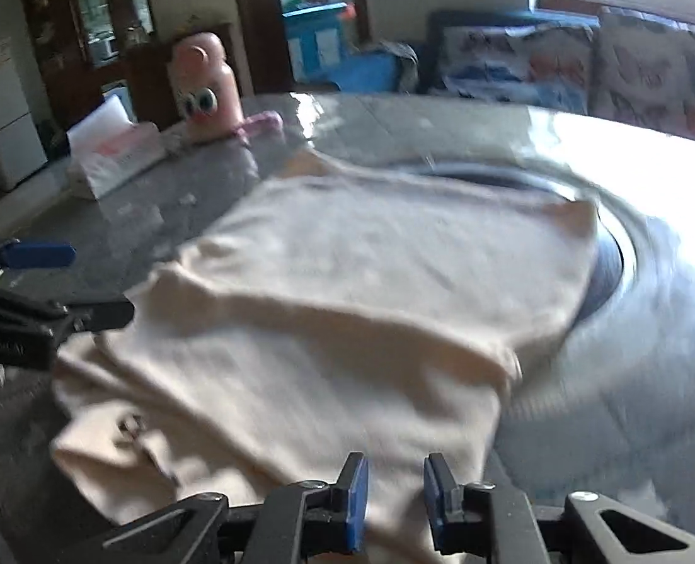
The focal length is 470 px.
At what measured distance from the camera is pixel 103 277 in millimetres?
373

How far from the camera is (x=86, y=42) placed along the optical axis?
11.857 ft

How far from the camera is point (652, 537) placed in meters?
0.06

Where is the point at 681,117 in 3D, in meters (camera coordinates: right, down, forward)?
(1.140, -0.638, 1.275)

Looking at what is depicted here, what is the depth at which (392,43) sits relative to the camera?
1.76 metres

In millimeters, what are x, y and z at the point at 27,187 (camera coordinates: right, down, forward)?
(-2995, -998, 3590)

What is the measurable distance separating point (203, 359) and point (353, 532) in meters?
0.18

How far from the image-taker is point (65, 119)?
3975mm

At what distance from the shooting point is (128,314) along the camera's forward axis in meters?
0.25

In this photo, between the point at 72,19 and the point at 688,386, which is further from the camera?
the point at 72,19

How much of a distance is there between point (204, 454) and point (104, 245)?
0.32 metres

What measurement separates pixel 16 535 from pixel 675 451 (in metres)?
0.34

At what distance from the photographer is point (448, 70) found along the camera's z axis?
1716 mm

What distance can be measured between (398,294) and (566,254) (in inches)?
4.72

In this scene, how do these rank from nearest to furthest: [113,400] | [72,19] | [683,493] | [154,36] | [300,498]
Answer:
[300,498] < [683,493] < [113,400] < [154,36] < [72,19]

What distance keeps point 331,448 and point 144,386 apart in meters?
0.12

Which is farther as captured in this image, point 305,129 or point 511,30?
point 511,30

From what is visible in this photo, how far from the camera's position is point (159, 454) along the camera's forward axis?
193 mm

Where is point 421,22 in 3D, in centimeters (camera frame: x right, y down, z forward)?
(30.8, -123.0, 193.8)

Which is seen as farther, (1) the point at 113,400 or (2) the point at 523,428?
(1) the point at 113,400

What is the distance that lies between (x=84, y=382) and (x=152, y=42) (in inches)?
124.39

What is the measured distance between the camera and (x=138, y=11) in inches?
115.94

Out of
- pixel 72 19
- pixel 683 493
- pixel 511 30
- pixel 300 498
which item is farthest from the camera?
pixel 72 19
